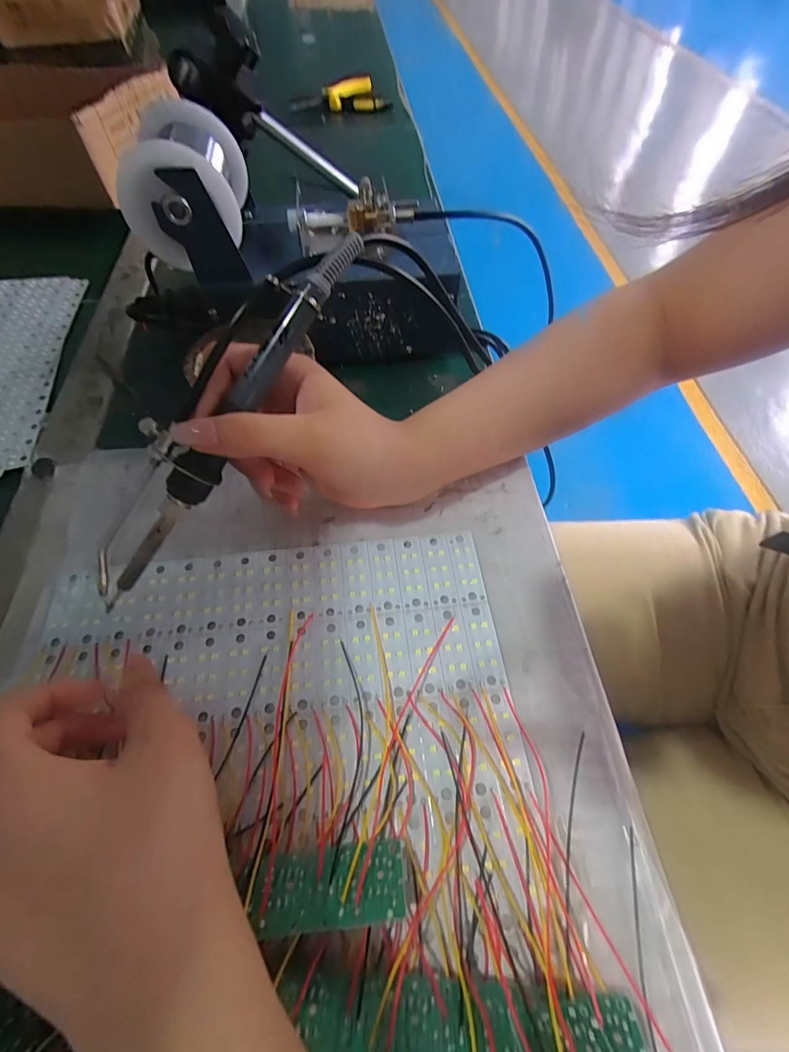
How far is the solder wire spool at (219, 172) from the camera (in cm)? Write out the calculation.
Opposite edges: (182, 99), (182, 270)
True size: about 10.6 cm
Apparent size = 270 - 99 = 171 px
Focal length: about 440 px
Distance from the camera = focal length * true size / apparent size = 440 * 10.6 / 171 = 27.3 cm
